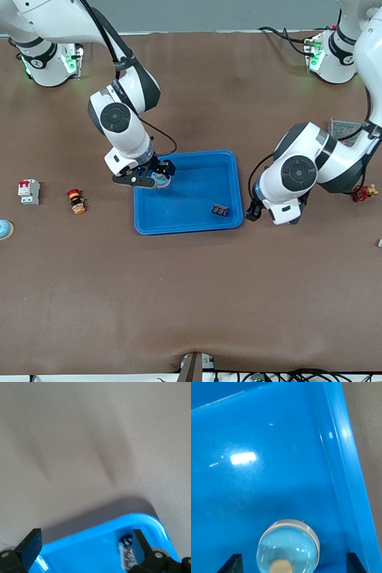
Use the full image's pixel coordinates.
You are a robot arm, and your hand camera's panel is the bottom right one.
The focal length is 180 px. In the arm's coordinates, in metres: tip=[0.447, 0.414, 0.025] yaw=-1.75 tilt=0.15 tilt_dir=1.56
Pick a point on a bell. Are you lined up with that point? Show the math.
Bell: pixel (288, 553)
Going straight down, the gripper lands at: (294, 556)
Gap right in the image: about -0.003 m
Gap up in the image: about 0.007 m
Image right, in the arm's axes = (cos(yaw), sin(yaw)) = (cos(-1.75), sin(-1.75)) = (-0.178, -0.984)
Image up, in the arm's axes = (-sin(yaw), cos(yaw)) = (0.984, -0.178)
Move = gap right * image right + gap up * image up = -0.003 * (-0.178, -0.984) + 0.007 * (0.984, -0.178) = (0.007, 0.002) m
Goal = tip + move = (0.447, 0.414) + (0.007, 0.002) = (0.454, 0.416) m
Length of the move = sqrt(0.007^2 + 0.002^2) = 0.007 m
Lined up (within 0.02 m)? 0.007 < 0.02, so yes
